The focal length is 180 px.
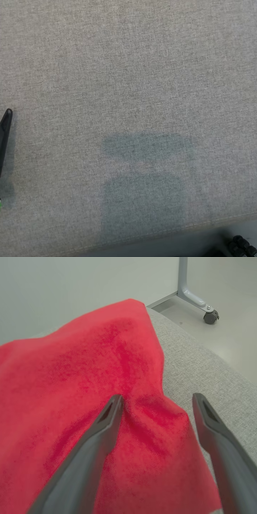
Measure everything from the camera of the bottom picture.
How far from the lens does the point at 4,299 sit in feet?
1.477

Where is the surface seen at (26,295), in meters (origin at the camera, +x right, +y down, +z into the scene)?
(-0.258, -0.229, 0.470)

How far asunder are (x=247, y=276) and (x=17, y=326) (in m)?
1.152

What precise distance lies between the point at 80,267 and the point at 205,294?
0.673m

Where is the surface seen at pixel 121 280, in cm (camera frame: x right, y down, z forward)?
(-2.1, -34.3, 57.4)

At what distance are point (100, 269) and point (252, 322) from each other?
2.285 feet

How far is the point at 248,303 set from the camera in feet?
2.654

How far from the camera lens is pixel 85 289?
1.759 feet

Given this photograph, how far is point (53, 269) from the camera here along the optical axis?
45.9 cm

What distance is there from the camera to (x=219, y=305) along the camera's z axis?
0.818m

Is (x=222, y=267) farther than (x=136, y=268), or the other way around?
(x=222, y=267)

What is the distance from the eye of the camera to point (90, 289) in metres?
0.543

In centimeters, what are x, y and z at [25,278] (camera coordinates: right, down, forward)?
(-24.8, -25.8, 44.4)

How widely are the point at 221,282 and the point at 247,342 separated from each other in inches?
17.34

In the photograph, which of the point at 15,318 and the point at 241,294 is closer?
the point at 15,318

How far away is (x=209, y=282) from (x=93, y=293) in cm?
71.8

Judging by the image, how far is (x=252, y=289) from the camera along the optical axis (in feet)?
2.800

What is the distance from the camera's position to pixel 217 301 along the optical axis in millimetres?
837

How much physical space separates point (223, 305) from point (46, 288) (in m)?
0.779

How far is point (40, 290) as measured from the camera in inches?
18.88
